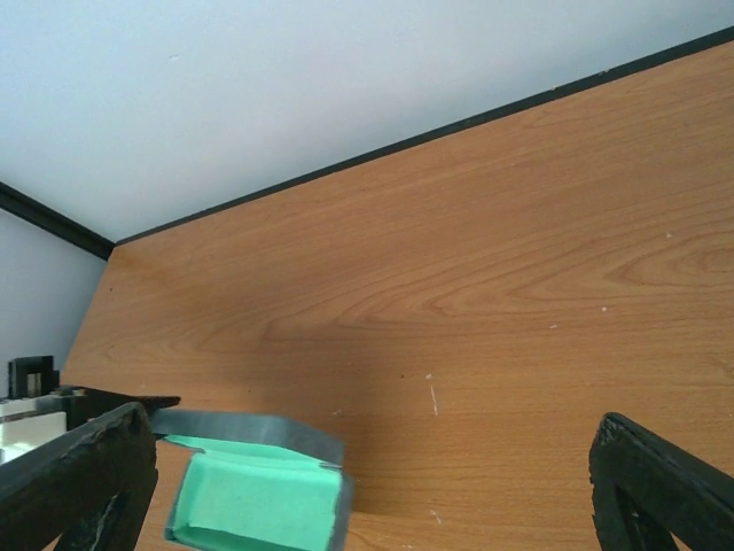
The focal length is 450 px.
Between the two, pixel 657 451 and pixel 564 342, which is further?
pixel 564 342

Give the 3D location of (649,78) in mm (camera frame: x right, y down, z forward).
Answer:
(240, -165, 377)

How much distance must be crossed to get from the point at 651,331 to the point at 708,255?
64mm

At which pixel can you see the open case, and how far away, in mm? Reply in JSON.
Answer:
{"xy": [258, 496], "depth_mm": 326}

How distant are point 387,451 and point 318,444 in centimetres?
9.2

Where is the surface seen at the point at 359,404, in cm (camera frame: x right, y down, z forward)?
(-0.6, 11.1, 38.1)

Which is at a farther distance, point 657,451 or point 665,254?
point 665,254

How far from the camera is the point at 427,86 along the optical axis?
0.458 m

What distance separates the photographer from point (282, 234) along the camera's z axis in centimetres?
54.5

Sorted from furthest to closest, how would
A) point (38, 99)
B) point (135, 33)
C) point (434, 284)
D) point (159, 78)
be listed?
1. point (38, 99)
2. point (159, 78)
3. point (135, 33)
4. point (434, 284)

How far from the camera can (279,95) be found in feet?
1.600

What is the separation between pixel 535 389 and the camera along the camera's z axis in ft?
1.024

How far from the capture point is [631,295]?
307 millimetres

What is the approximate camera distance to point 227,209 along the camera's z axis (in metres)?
0.640

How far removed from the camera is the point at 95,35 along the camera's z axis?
444 millimetres

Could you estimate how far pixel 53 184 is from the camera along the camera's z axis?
688mm

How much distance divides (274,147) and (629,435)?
54.1 cm

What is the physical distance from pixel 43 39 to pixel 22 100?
120 millimetres
